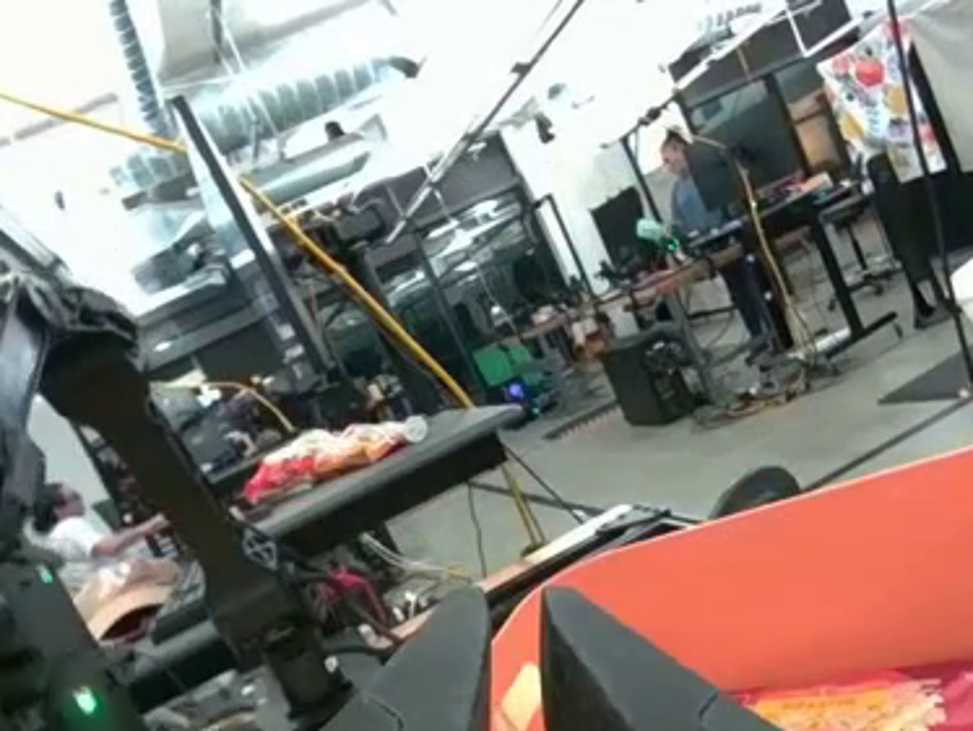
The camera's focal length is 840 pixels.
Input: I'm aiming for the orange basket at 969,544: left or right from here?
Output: Should be right.
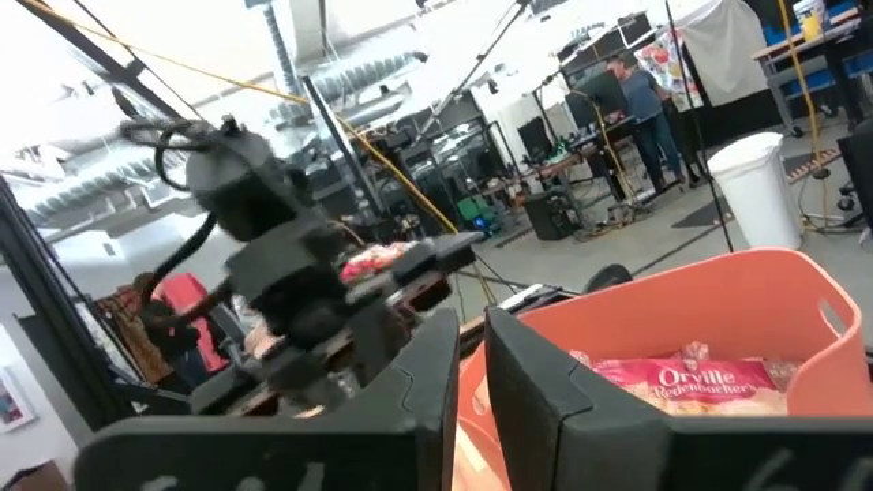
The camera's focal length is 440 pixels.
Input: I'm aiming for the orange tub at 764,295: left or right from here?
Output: Should be right.
